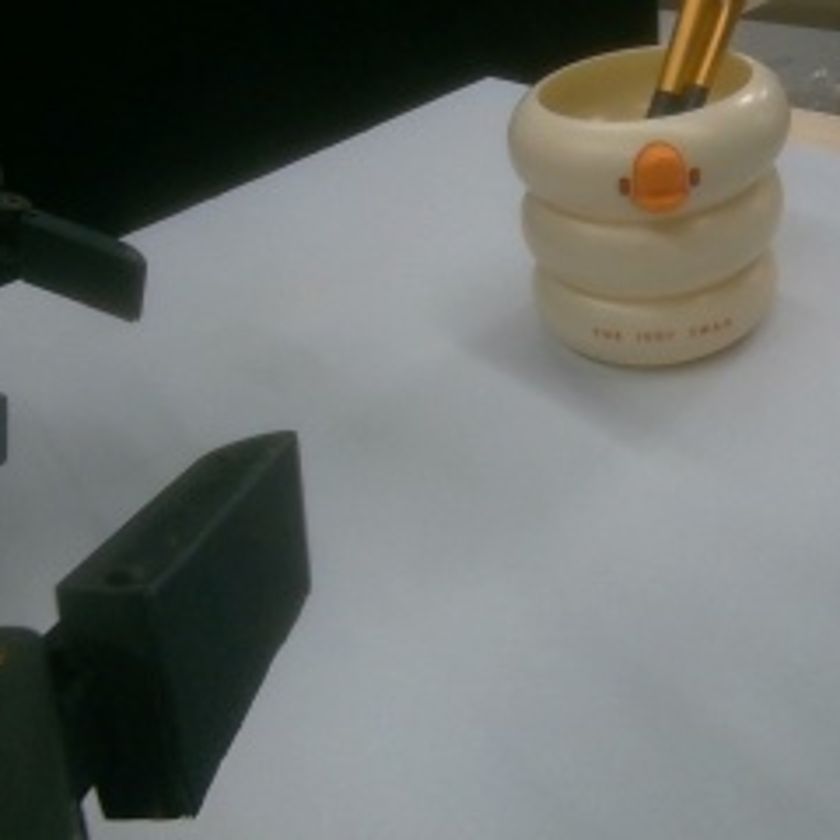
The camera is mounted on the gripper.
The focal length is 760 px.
A grasp on the holder requires a jaw opening of about 9.5 centimeters.
The image puts the brush handle at a depth of 28.5 centimeters.
Along the camera's viewing axis, the holder is 25.0 centimeters out.
